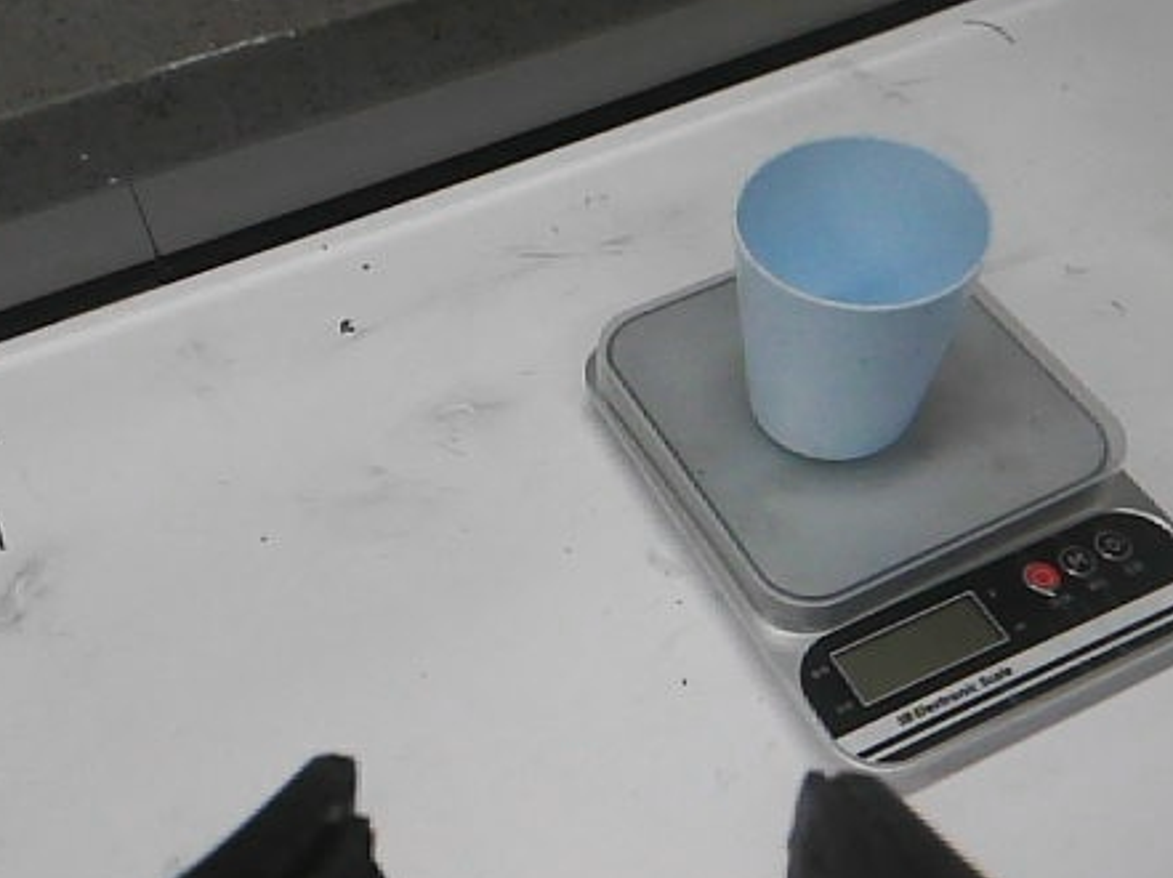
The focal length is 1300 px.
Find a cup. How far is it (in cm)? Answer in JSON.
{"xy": [863, 235], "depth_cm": 42.4}
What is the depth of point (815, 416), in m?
0.414
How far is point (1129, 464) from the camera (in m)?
0.482
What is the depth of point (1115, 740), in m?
0.415
